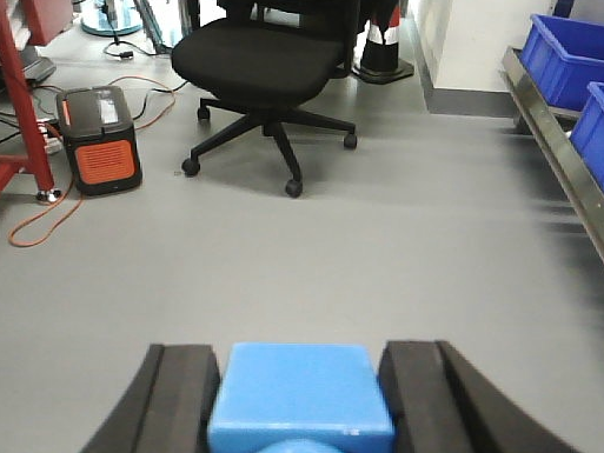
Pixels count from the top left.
(1) hey which is further back, the point at column 108, row 54 or the blue block at column 300, row 407
Solution: The point at column 108, row 54
(2) hey which is further back, the point at column 525, row 404 or the point at column 135, row 167
Solution: The point at column 135, row 167
(3) hey which is further back, the point at column 201, row 137 or the point at column 519, row 365
Solution: The point at column 201, row 137
